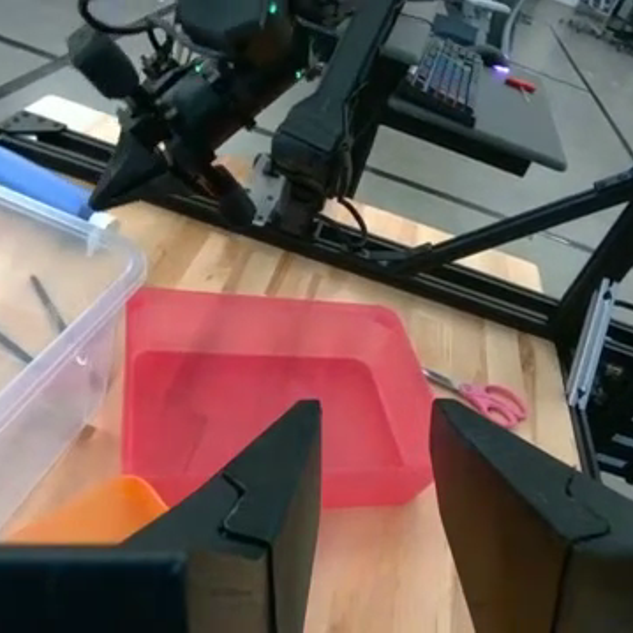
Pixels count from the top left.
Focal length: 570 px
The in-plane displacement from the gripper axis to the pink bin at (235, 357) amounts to 10.0 centimeters to the left and 16.4 centimeters down.
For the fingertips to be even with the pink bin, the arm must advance 40.7 centimeters.
